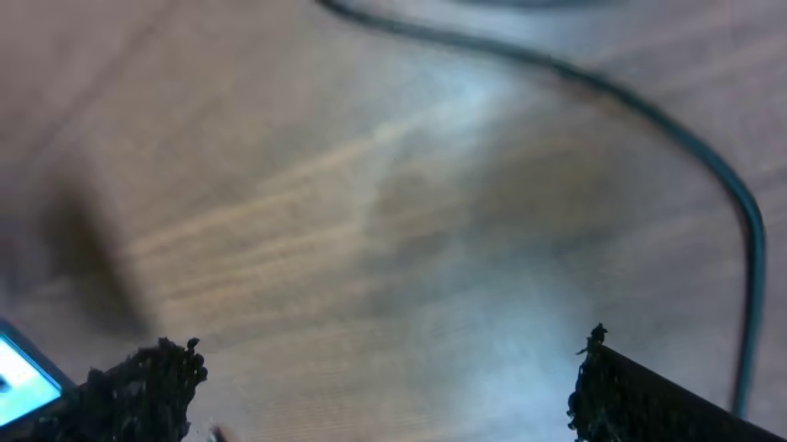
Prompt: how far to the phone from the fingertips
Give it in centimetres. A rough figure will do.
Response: Approx. 22 centimetres

